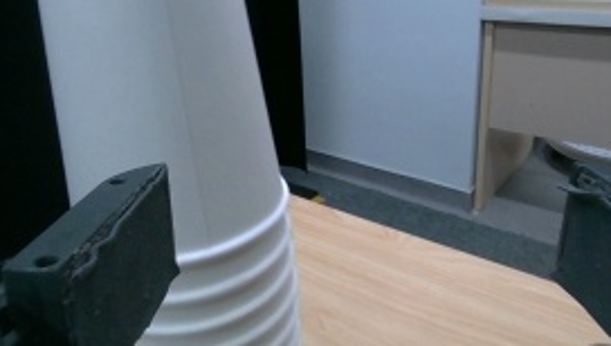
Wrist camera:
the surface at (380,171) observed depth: 1.942 m
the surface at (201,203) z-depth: 0.174 m
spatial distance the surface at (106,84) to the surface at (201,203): 0.050 m
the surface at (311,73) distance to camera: 1.974 m
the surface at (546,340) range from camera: 0.437 m
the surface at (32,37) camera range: 1.239 m
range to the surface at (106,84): 0.159 m
